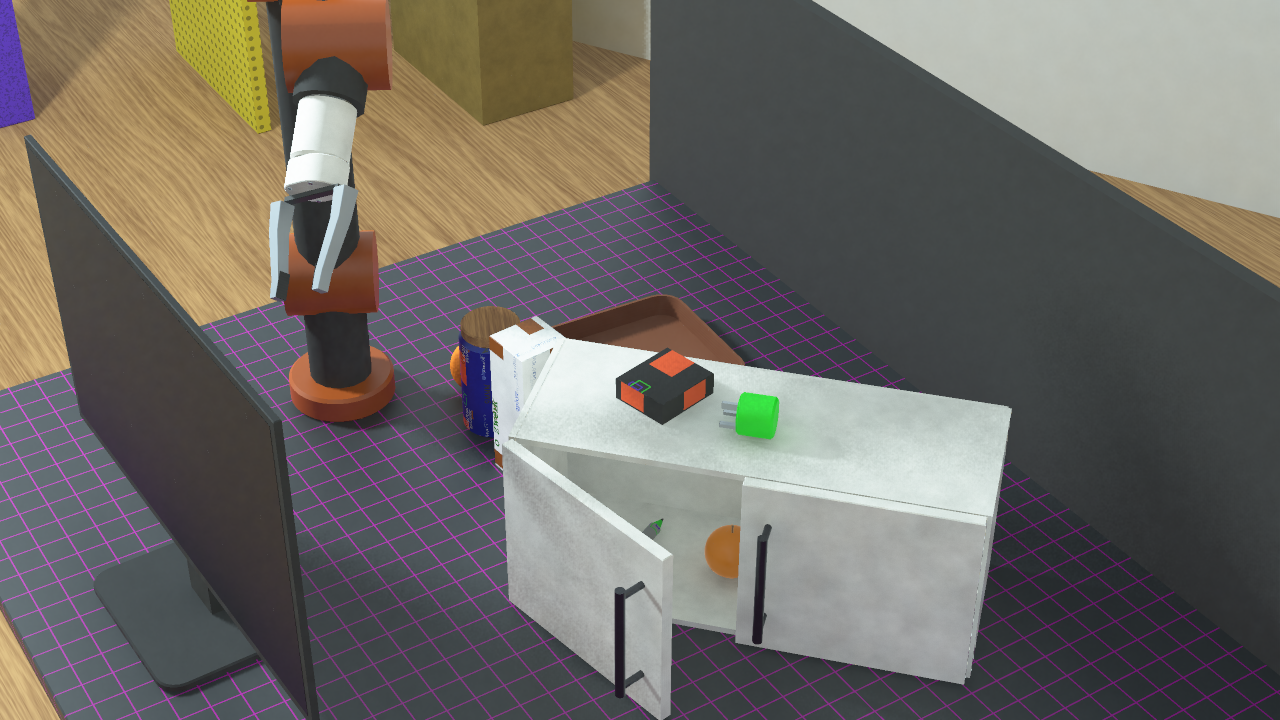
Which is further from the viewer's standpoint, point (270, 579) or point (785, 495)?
point (785, 495)

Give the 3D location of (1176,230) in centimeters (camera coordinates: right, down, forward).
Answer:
(55.5, -13.4, 204.0)

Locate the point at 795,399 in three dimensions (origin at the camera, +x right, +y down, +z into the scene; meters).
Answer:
(0.168, 0.043, 2.125)

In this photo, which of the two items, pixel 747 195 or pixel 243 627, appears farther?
pixel 747 195

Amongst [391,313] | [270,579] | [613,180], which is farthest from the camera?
[613,180]

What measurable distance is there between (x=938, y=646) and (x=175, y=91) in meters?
3.57

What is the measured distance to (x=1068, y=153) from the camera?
4826 mm

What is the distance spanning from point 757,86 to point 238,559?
1.03m

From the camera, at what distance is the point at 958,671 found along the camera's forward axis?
2.08m

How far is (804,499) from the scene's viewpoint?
2.00m

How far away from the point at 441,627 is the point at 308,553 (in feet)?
0.67

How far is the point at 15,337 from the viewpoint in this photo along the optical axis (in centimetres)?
422.5

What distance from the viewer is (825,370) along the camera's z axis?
8.368 feet

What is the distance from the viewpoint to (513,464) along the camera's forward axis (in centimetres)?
205.9

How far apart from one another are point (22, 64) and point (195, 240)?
783mm

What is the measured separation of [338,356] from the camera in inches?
95.57

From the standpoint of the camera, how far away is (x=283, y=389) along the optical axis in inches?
98.89

